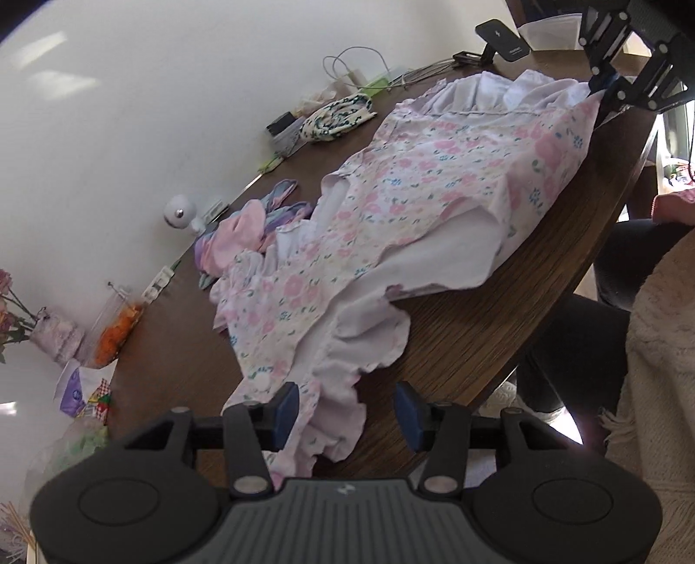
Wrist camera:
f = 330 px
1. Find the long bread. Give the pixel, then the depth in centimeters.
The camera can't see the long bread from here.
2. Is pixel (220, 371) less than 66 centimeters out from the lens? (Y/N)
Y
3. Tell me: pixel (482, 195) or pixel (137, 144), which is nearer the camera? Reply in plain English.
It looks like pixel (482, 195) is nearer.
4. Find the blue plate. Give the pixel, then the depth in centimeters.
I don't see any blue plate in this image.
5. Locate the floral pink-and-white dress with one point.
(413, 195)
